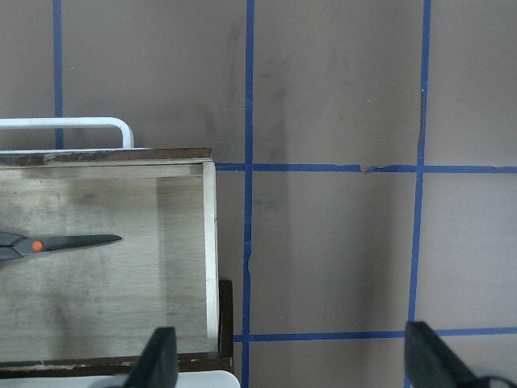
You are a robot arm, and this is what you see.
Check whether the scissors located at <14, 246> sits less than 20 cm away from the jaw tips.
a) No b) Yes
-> a)
